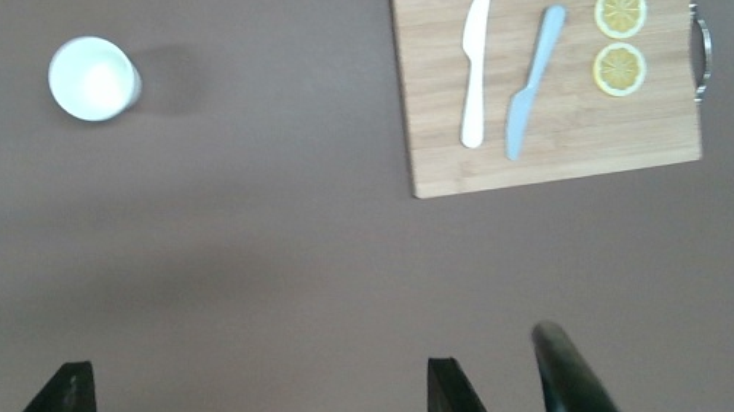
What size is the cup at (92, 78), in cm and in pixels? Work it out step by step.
Actual span ≈ 8.3 cm
Opposite edges: (68, 43), (116, 114)
Apparent span = √((116 - 68)² + (114 - 43)²) = 86 px
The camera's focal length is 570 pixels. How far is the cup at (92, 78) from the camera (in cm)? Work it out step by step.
Depth = focal length × actual span / apparent span = 570 × 8.3 / 86 = 55.0 cm
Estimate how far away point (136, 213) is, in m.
0.62
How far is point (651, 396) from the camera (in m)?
0.67
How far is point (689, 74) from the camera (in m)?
0.63
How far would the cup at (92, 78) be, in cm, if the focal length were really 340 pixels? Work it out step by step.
Depth = focal length × actual span / apparent span = 340 × 8.3 / 86 = 32.8 cm
